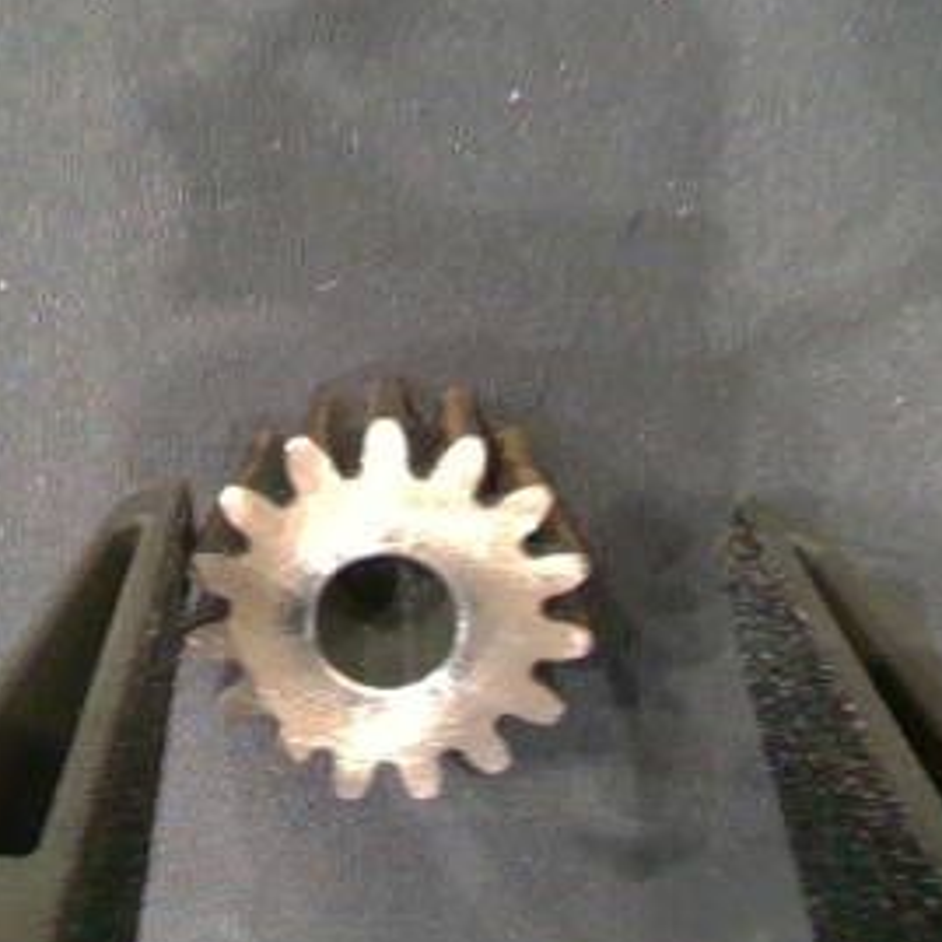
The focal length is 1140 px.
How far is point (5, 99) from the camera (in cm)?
12.7
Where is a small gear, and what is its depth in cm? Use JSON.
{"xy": [358, 677], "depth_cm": 11.8}
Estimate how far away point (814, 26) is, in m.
0.124
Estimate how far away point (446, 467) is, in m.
0.110
